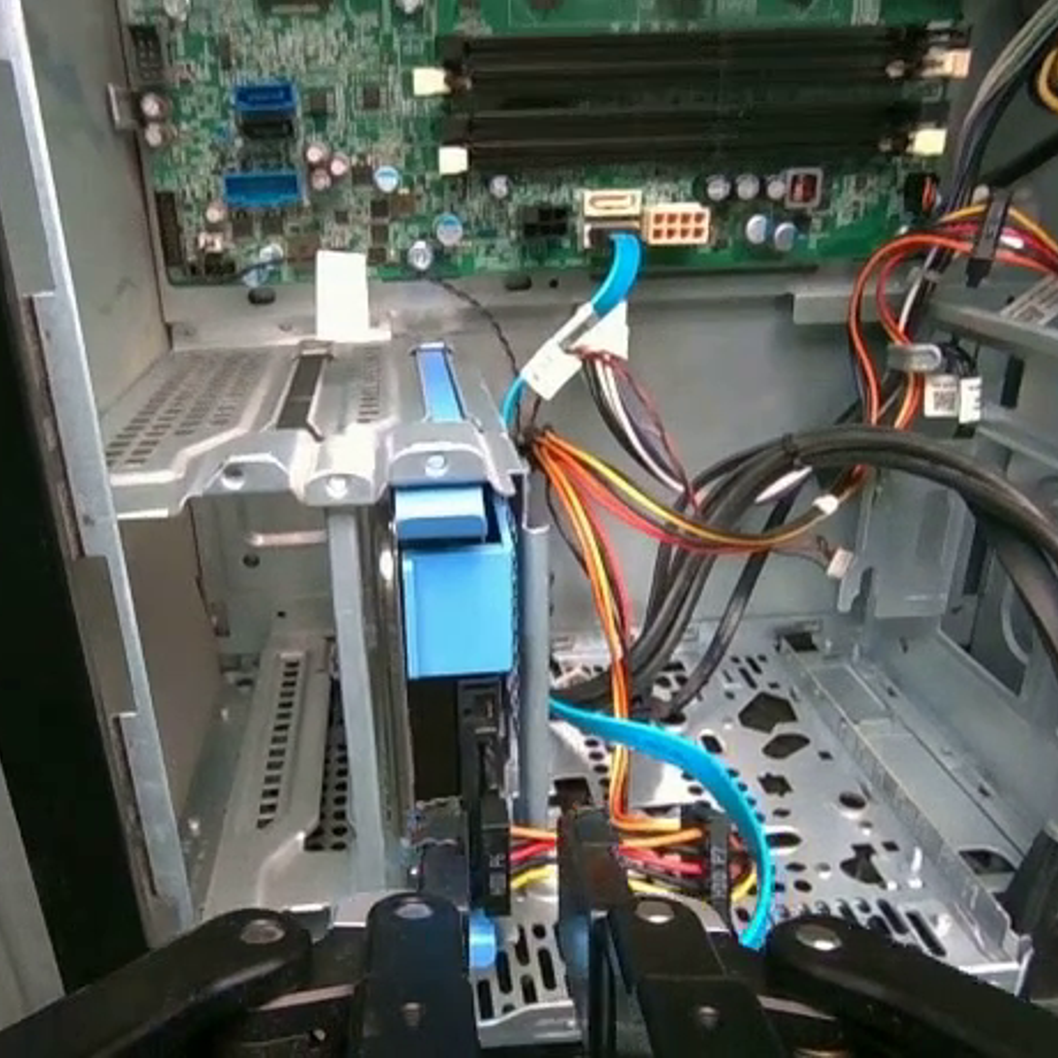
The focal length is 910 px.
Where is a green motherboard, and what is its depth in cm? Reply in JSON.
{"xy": [426, 113], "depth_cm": 27.2}
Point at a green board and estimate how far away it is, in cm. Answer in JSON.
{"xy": [313, 21], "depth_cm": 26.2}
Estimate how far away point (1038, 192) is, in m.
0.304
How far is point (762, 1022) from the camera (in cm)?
8.4
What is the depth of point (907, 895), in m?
0.244
